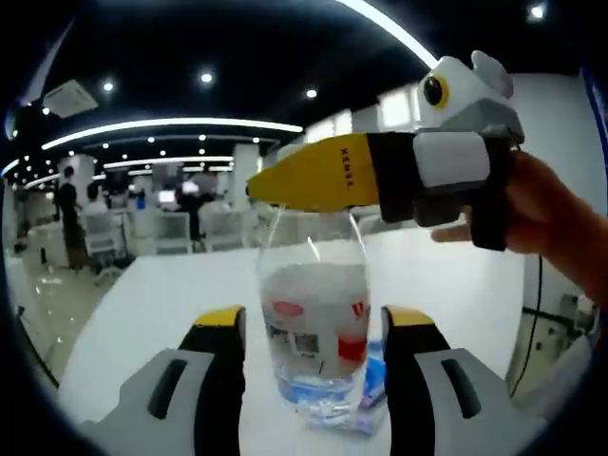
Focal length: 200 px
> what's the gap in depth from the blue packet at pixel x=372, y=388 to pixel x=219, y=167
Tell me briefly.
5.21 m behind.
> How far from the camera would you say the white table at pixel x=456, y=285 is? Tell me briefly.
The camera is 0.58 m from the white table at pixel x=456, y=285.
> Looking at this photo, what's the depth of pixel x=370, y=240? Tell me briefly.
Somewhere near 1.36 m.
> Let me know the depth of pixel x=389, y=276. Tell me briefly.
Around 0.72 m.
> What depth would a depth sensor at the camera report for pixel x=235, y=231? Tell me briefly.
That's 2.21 m.
